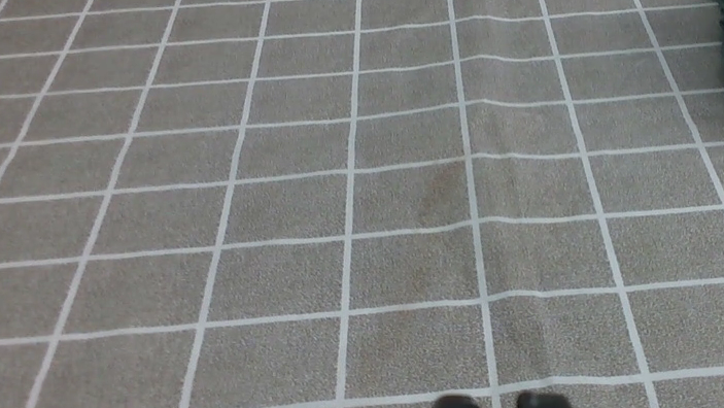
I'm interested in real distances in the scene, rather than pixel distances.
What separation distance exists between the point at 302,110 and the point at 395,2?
10.9 centimetres

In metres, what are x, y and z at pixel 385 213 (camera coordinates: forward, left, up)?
(0.360, -0.009, -0.004)

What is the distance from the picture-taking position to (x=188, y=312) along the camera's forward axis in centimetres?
33.1

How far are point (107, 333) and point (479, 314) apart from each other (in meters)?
0.126

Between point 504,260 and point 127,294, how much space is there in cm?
13.4

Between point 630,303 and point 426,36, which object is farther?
point 426,36

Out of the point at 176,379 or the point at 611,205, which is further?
the point at 611,205

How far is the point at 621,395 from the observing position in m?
0.276

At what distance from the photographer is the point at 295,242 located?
353 millimetres

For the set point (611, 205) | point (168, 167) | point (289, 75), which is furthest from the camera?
point (289, 75)

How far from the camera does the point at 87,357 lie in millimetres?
320

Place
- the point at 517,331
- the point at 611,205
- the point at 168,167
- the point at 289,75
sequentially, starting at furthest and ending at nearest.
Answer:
the point at 289,75 → the point at 168,167 → the point at 611,205 → the point at 517,331

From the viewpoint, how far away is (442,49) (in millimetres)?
454

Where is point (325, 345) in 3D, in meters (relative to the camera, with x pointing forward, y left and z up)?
(0.310, 0.012, -0.047)

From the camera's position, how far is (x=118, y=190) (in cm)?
39.3

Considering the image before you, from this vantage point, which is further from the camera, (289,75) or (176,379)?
(289,75)

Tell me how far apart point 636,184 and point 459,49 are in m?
0.132

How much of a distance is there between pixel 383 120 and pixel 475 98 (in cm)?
4.3

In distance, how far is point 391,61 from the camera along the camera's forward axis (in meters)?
0.450

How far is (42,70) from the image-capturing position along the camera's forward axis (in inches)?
18.80

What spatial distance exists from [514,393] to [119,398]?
124 millimetres

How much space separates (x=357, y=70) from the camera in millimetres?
447

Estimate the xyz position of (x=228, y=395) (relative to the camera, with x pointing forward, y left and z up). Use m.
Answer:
(0.299, 0.042, -0.060)
